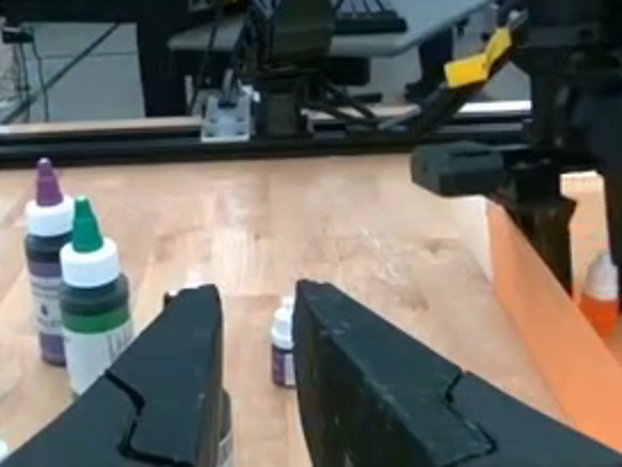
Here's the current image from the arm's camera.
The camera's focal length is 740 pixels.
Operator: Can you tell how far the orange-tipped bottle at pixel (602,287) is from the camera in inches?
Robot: 17.7 inches
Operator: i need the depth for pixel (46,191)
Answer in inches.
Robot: 15.4 inches
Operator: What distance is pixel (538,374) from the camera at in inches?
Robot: 16.9 inches
